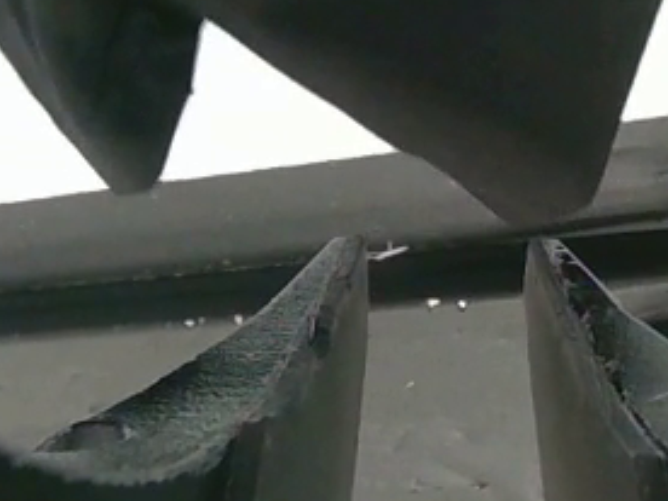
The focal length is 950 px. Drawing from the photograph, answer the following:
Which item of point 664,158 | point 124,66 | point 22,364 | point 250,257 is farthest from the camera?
point 22,364

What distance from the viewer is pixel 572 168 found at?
197 mm

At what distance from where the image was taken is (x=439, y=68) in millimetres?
188

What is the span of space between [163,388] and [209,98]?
131 millimetres

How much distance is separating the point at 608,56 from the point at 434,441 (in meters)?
0.12

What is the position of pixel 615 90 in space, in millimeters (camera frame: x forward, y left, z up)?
(185, -57, 32)

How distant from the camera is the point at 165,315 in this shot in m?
0.26

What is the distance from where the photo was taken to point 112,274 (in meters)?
0.26

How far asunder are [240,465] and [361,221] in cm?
16.2

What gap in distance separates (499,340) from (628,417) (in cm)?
15.6

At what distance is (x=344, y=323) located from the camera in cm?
11.9

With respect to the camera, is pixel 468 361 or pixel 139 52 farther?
pixel 468 361

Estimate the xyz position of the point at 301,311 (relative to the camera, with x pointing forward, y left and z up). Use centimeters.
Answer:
(11.5, 0.4, -0.7)

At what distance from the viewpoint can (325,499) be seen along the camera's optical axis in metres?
0.11

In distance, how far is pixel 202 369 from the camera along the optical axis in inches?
3.90

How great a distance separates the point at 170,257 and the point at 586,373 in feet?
0.57

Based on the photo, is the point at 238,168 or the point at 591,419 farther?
the point at 238,168

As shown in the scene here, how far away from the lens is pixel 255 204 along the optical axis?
0.23 m

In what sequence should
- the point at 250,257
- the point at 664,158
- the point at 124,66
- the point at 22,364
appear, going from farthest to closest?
the point at 22,364 > the point at 250,257 > the point at 664,158 > the point at 124,66

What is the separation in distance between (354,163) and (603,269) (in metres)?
0.07

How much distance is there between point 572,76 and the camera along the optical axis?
7.26 inches

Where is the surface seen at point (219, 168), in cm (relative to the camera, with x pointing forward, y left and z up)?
(22.8, 2.7, 2.0)

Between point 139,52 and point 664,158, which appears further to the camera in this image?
point 664,158
